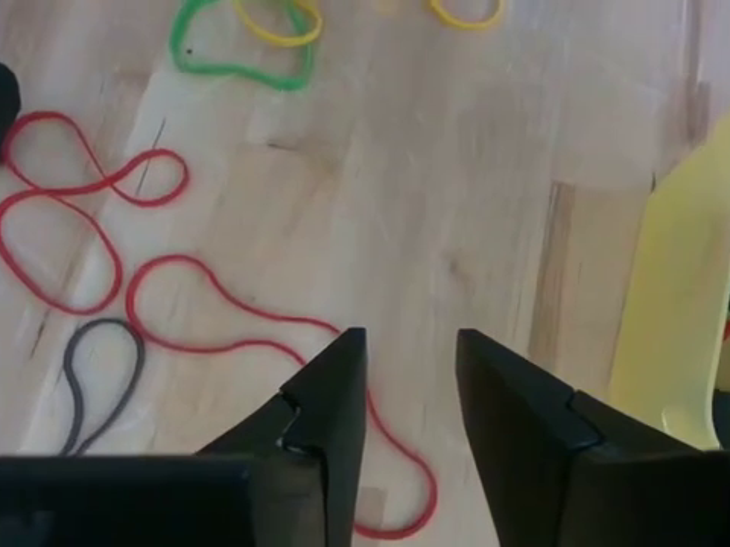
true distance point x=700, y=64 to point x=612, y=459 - 9.4 inches
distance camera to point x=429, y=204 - 8.0 inches
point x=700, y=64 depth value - 8.8 inches
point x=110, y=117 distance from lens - 8.1 inches
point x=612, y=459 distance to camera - 2.3 inches
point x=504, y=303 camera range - 7.8 inches
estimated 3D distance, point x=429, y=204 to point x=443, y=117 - 1.6 inches
